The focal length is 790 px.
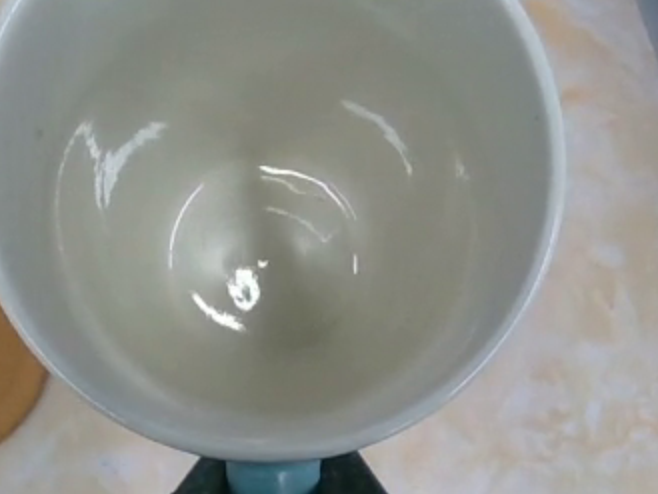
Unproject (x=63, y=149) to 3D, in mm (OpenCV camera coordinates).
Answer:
(-40, -15, 119)

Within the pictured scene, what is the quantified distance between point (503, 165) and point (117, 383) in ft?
0.21

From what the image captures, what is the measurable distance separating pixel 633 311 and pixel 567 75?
0.417 feet

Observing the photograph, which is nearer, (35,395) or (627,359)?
(35,395)

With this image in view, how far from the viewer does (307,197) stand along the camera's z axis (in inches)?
5.82

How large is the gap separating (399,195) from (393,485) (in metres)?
0.21

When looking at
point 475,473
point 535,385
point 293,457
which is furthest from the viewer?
point 535,385

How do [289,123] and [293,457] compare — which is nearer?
[293,457]

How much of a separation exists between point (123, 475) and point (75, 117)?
0.21 metres

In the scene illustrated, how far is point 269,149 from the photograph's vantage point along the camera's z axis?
0.479 ft

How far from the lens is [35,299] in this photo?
10.3 centimetres

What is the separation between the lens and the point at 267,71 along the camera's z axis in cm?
13.4

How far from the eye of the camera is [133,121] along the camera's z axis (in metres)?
0.13

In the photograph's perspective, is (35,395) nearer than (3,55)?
No

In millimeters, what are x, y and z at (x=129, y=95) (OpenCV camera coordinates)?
(-32, -24, 127)

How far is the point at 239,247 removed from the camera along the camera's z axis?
147 mm

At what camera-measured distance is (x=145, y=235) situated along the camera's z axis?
0.455 feet

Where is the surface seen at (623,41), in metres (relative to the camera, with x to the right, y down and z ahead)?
(0.155, -0.108, 0.433)

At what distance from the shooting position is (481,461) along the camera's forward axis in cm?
32.7

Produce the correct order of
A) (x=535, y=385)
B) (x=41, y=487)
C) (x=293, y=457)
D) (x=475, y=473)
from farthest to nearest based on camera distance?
1. (x=535, y=385)
2. (x=475, y=473)
3. (x=41, y=487)
4. (x=293, y=457)

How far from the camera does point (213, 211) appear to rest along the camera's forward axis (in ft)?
0.48

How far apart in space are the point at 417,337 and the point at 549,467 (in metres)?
0.24

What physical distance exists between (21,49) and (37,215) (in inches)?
0.90
